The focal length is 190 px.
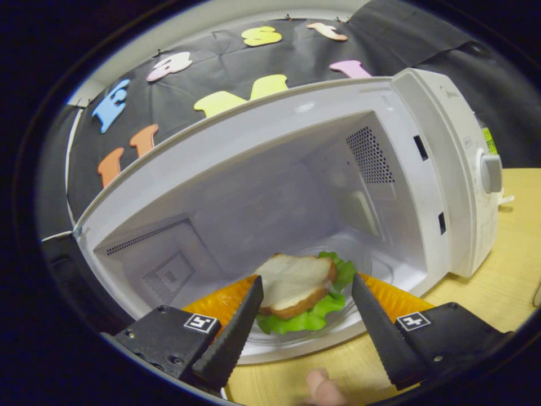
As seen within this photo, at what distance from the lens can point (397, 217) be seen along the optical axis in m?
0.136

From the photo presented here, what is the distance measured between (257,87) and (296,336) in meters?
0.694

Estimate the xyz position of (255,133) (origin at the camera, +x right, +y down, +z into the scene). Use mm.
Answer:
(-10, -45, 97)

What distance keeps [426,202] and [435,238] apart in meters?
0.044

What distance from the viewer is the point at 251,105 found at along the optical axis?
0.095 meters

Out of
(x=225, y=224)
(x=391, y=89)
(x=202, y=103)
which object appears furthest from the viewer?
(x=202, y=103)

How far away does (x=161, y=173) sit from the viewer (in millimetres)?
96

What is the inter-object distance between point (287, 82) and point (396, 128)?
57.1 centimetres

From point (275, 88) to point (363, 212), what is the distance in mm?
546

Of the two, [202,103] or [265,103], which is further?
[202,103]

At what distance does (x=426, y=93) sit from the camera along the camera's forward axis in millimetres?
68

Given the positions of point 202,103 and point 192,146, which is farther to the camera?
point 202,103

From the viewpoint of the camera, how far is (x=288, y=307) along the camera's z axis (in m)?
0.133

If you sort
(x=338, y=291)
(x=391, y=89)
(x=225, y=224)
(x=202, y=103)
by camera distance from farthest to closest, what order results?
1. (x=202, y=103)
2. (x=225, y=224)
3. (x=338, y=291)
4. (x=391, y=89)

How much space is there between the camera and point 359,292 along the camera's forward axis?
0.345 ft

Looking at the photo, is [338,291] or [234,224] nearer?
[338,291]

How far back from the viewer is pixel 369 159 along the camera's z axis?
0.139m

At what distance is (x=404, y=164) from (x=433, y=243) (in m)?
0.091

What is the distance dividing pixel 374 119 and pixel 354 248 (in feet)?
0.696

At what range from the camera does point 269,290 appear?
0.167 m

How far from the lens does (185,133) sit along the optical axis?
94mm

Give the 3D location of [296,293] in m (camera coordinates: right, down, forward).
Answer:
(0.022, 0.097, 0.149)

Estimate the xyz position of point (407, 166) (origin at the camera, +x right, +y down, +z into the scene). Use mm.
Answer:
(99, -32, 102)
